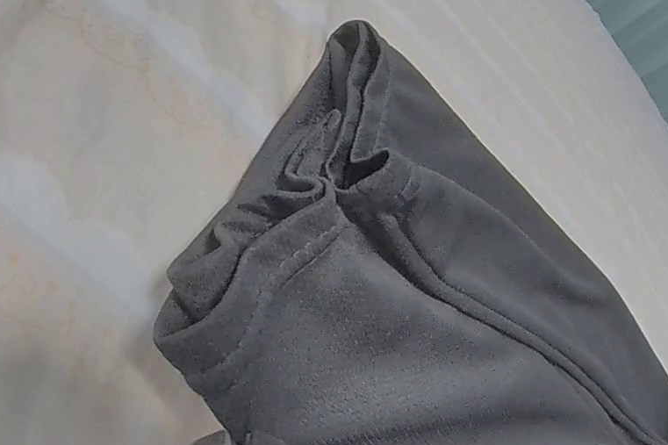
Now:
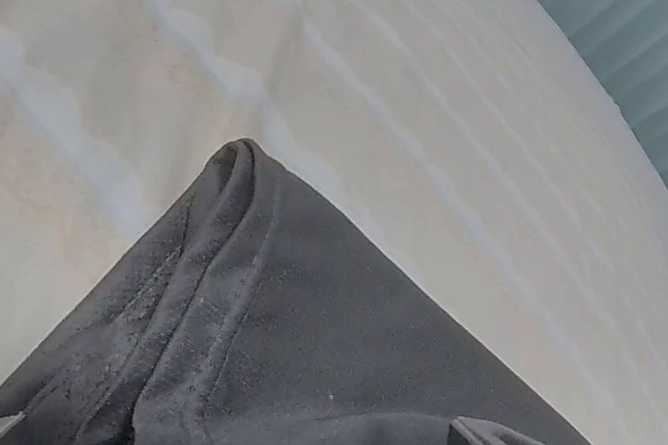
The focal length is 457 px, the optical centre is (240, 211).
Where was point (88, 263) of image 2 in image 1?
[240, 168]
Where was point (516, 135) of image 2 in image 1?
[515, 47]
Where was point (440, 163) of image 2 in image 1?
[461, 74]
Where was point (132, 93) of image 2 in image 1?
[233, 28]
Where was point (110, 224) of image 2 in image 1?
[247, 136]
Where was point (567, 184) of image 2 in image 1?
[561, 89]
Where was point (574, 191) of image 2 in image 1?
[568, 96]
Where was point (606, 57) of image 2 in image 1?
out of view
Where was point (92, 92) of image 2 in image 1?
[204, 29]
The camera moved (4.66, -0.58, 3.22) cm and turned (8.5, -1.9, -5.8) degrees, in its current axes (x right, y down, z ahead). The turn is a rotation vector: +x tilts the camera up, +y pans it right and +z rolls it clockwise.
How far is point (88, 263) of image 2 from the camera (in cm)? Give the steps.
Same point in image 1: (240, 168)
Lens distortion: small
Corrected for the turn = (240, 168) rotated by (-8.5, 1.9, 5.8) degrees = (256, 237)
Shift in x = 256 - 88 = 168 px
Pixels from centre = 256 - 240 = 16 px
Depth = (focal length * move right - pixels from centre * move ahead) / shift = (457 * 4.66 - 16 * 3.22) / 168 = (2129.62 - 51.52) / 168 = 2078.1 / 168 = 12.4 cm
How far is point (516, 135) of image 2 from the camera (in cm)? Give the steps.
Same point in image 1: (515, 47)
Lens distortion: too large to triangulate
Depth ~ 34.7 cm
